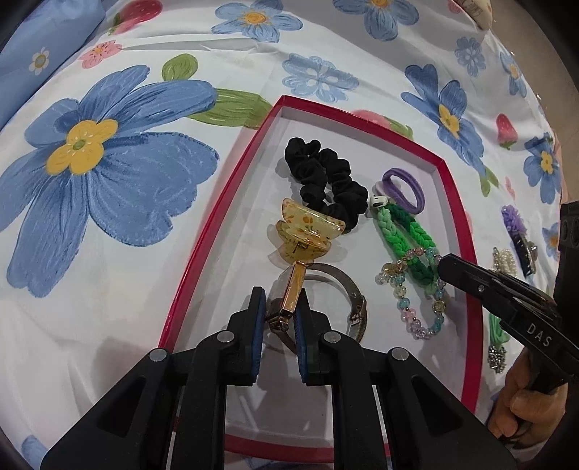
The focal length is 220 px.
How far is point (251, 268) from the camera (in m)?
0.14
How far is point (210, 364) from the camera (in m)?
0.06
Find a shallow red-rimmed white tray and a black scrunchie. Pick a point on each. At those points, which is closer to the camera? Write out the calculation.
Shallow red-rimmed white tray: pixel (224, 203), depth: about 13.4 cm
Black scrunchie: pixel (326, 181), depth: about 16.1 cm
Depths: 13.4 < 16.1
Closer to the camera: shallow red-rimmed white tray
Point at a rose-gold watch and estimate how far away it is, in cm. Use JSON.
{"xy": [290, 289], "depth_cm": 10.9}
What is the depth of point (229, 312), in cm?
11.9
